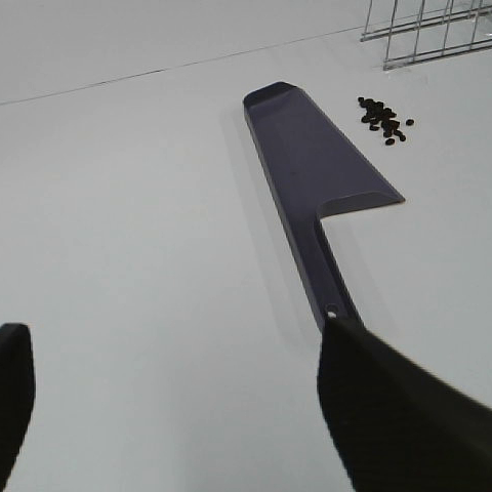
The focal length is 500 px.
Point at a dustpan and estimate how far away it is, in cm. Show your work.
Position in the image: (313, 169)
Edges: (278, 214), (383, 177)
Size in pixels = √((383 - 278)² + (214 - 177)²) = 111 px
True size ≈ 11.3 cm
Depth = focal length · true size / size in pixels = 500 · 11.3 / 111 = 50.9 cm
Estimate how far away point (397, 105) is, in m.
0.583
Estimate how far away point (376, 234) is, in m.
0.460
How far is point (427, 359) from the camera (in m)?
0.378
